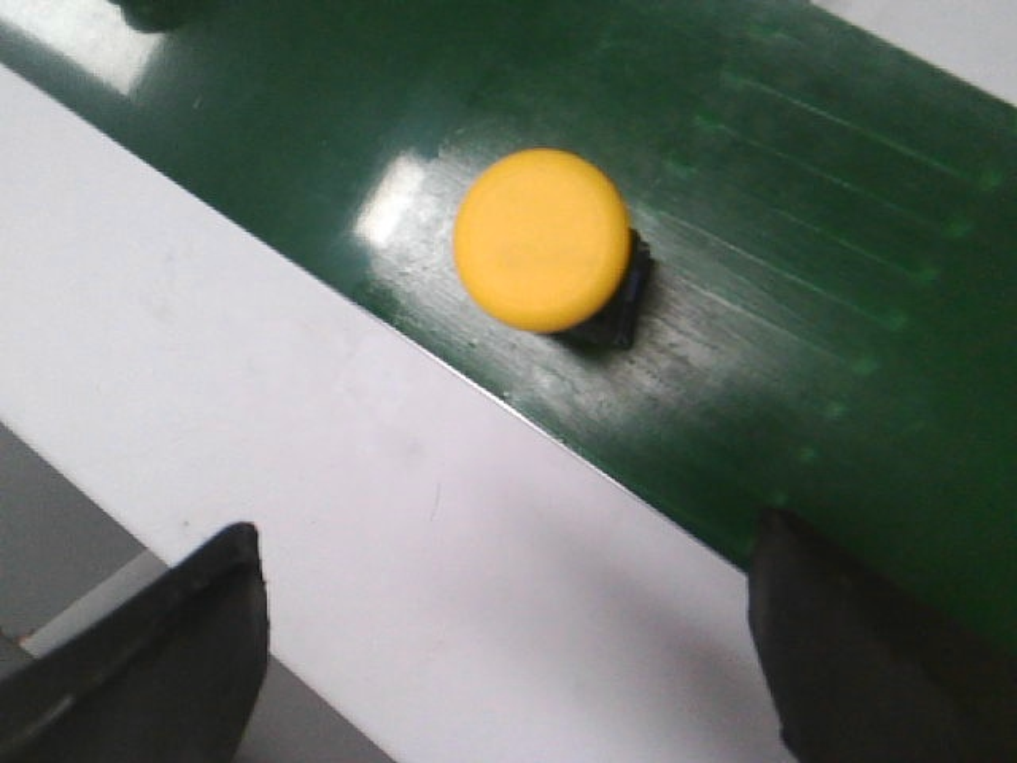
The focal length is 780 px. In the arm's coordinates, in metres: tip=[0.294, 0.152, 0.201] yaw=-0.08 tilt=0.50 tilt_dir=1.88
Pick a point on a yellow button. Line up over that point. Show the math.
Yellow button: at (542, 245)
Spot straight below the gripper: (620, 493)
Offset right in the image ≈ -0.002 m
Offset up in the image ≈ 0.060 m
Image right, in the arm's axes = (cos(yaw), sin(yaw)) = (cos(-0.08), sin(-0.08)) = (0.997, -0.080)
Image up, in the arm's axes = (-sin(yaw), cos(yaw)) = (0.080, 0.997)
Move = offset right · image right + offset up · image up = -0.002 · (0.997, -0.080) + 0.060 · (0.080, 0.997) = (0.003, 0.060) m
Goal = tip + move = (0.294, 0.152) + (0.003, 0.060) = (0.297, 0.212) m
Length of the move = √(0.003² + 0.060²) = 0.060 m
Lined up before moving (within 0.02 m)? 0.060 ≥ 0.02, so no
